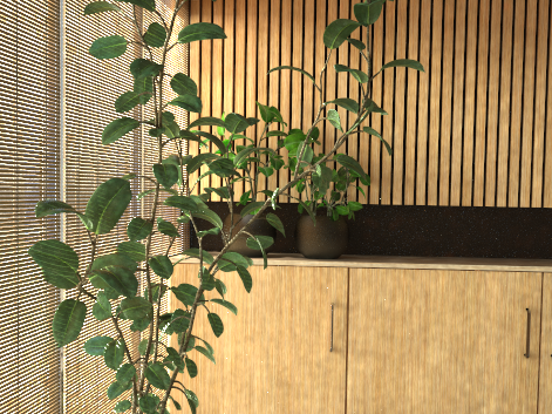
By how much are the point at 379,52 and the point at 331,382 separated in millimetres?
2303

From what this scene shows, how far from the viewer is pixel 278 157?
7.13 m

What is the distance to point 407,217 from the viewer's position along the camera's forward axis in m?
7.44

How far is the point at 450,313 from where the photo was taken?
21.7 feet

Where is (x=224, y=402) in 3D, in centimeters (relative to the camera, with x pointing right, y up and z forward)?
(-34, -129, 678)

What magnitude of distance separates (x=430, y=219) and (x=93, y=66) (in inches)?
125

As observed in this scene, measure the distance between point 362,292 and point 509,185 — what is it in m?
1.36

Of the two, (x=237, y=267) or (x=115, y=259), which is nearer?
(x=115, y=259)

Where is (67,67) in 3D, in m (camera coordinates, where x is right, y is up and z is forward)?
(-0.92, 0.61, 4.66)

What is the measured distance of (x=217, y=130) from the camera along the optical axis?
717 centimetres

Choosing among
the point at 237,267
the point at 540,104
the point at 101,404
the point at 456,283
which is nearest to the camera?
the point at 237,267

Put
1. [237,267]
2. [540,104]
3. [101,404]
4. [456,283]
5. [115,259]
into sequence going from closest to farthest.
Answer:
[115,259] < [237,267] < [101,404] < [456,283] < [540,104]

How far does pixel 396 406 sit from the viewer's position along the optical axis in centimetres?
666

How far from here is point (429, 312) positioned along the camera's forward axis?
6630 mm

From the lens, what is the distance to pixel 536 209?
7341 mm

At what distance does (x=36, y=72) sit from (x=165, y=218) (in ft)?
8.34

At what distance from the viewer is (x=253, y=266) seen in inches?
266

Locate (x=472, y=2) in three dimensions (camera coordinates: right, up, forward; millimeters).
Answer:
(1348, 1389, 7178)

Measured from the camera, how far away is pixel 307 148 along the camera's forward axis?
191 inches

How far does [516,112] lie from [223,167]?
2732 mm

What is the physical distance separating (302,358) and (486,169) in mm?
1843

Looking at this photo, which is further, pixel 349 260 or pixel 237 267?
pixel 349 260
